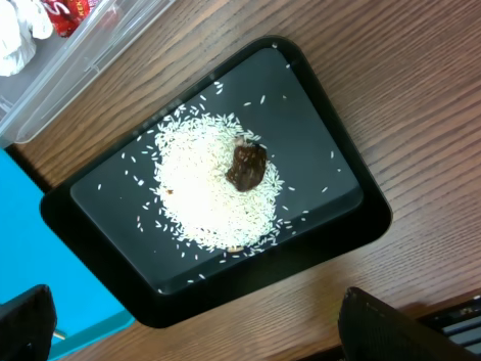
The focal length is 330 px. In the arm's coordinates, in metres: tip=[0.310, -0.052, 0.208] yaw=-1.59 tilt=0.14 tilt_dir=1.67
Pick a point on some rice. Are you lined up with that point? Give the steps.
Rice: at (220, 216)
Going straight down, the gripper lands at: (232, 117)
Gap right in the image ≈ -0.007 m
Gap up in the image ≈ -0.100 m
Image right, in the arm's axes = (cos(yaw), sin(yaw)) = (cos(-1.59), sin(-1.59)) = (-0.019, -1.000)
Image up, in the arm's axes = (-sin(yaw), cos(yaw)) = (1.000, -0.019)
Move = gap right · image right + gap up · image up = -0.007 · (-0.019, -1.000) + (-0.100) · (1.000, -0.019) = (-0.100, 0.009) m
New position = tip + move = (0.310, -0.052) + (-0.100, 0.009) = (0.210, -0.043) m
Length of the move = √((-0.100)² + 0.009²) = 0.100 m
Lined up (within 0.02 m)? 0.100 ≥ 0.02, so no
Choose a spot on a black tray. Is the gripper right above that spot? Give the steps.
Black tray: at (151, 277)
Going straight down, the gripper lands at: (232, 117)
Gap right in the image ≈ -0.083 m
Gap up in the image ≈ -0.191 m
Image right, in the arm's axes = (cos(yaw), sin(yaw)) = (cos(-1.59), sin(-1.59)) = (-0.019, -1.000)
Image up, in the arm's axes = (-sin(yaw), cos(yaw)) = (1.000, -0.019)
Move = gap right · image right + gap up · image up = -0.083 · (-0.019, -1.000) + (-0.191) · (1.000, -0.019) = (-0.189, 0.087) m
New position = tip + move = (0.310, -0.052) + (-0.189, 0.087) = (0.121, 0.035) m
Length of the move = √((-0.189)² + 0.087²) = 0.208 m
Lined up (within 0.02 m)? 0.208 ≥ 0.02, so no
